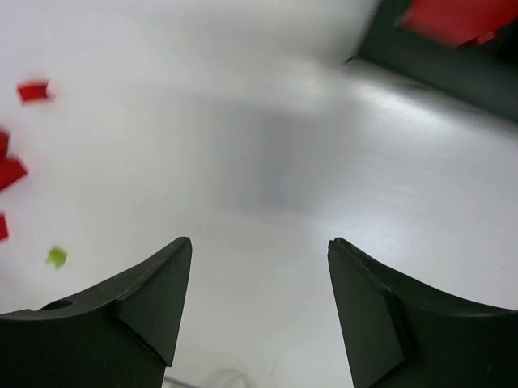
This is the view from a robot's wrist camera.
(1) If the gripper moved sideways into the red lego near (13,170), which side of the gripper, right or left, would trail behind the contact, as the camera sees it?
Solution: right
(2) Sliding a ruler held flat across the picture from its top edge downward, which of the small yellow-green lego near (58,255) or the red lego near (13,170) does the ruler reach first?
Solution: the red lego
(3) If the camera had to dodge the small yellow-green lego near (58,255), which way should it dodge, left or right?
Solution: right
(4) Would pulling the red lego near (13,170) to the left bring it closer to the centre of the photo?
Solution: no
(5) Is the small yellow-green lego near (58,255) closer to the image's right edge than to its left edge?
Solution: no
